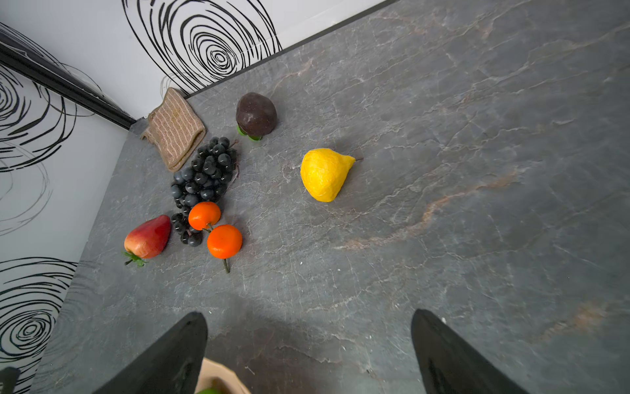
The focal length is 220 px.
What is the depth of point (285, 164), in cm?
31.9
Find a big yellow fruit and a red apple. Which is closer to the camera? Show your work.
Big yellow fruit: at (326, 166), depth ≈ 22.6 cm
Red apple: at (145, 241), depth ≈ 35.7 cm
Compare the depths: 22.6 < 35.7
Closer to the camera: big yellow fruit
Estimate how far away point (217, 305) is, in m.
0.297
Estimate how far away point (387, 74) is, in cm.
28.5
